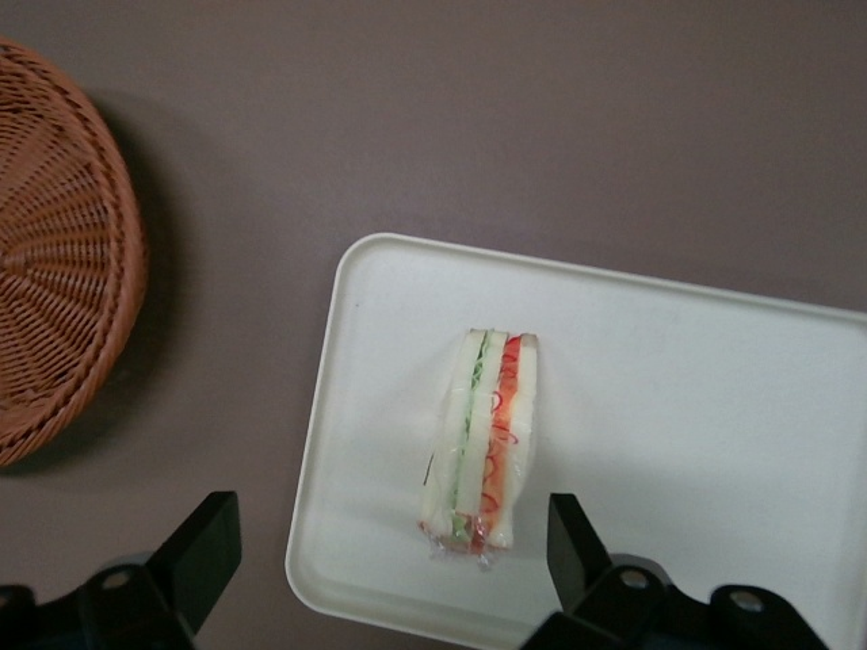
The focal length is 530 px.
Along the gripper's own axes, the basket at (73, 264) is offset from the fingertips by 24.4 centimetres to the left, 6.5 centimetres up and 22.2 centimetres forward.
The distance from the fingertips to the tray at (702, 412) is 26.7 centimetres.
